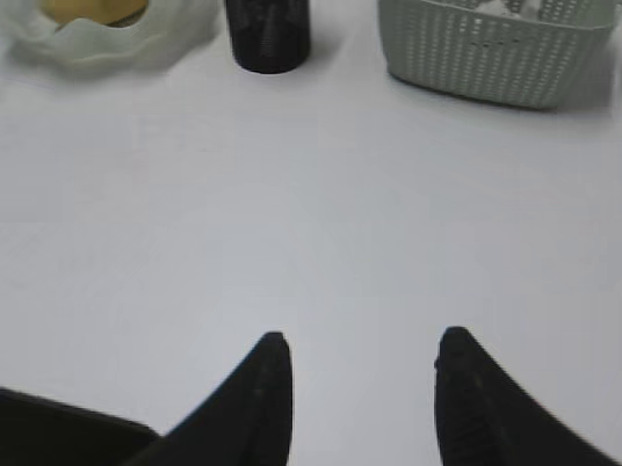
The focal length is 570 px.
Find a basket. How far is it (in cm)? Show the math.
Location: (500, 46)
Opposite edges: (383, 55), (595, 55)
Span in the image = 595 - 383 = 212 px
Actual span ≈ 17.7 cm
Distance = focal length × actual span / span in the image = 570 × 17.7 / 212 = 47.6 cm
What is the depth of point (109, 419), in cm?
34.2
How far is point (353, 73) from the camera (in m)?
0.53
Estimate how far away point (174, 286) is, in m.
0.39
